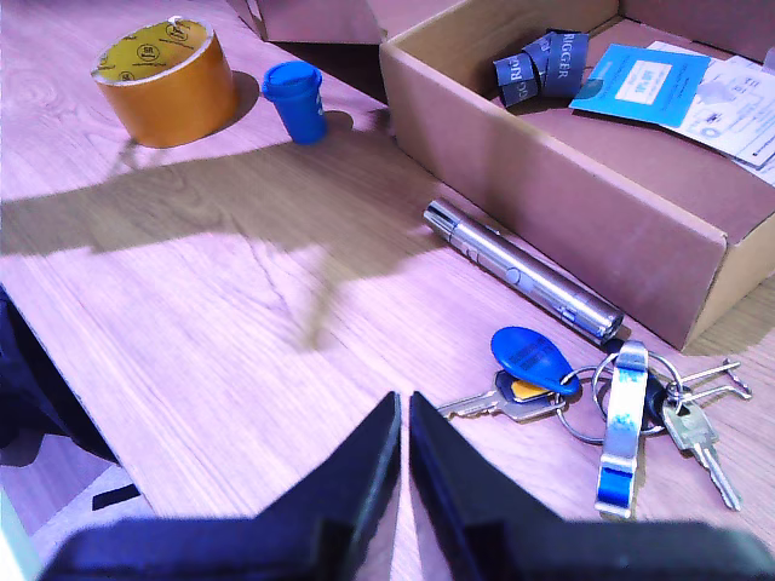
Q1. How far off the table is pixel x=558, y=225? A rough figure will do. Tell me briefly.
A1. Its height is 3 cm.

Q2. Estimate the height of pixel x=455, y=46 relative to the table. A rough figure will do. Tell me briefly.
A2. It's 5 cm up.

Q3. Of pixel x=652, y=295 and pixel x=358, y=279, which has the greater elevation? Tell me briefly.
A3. It's pixel x=652, y=295.

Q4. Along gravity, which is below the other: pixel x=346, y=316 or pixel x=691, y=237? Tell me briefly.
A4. It's pixel x=346, y=316.

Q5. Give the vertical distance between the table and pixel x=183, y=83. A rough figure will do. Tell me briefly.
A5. It's 4 cm up.

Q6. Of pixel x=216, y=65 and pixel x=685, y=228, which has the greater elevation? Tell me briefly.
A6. Pixel x=685, y=228 is higher.

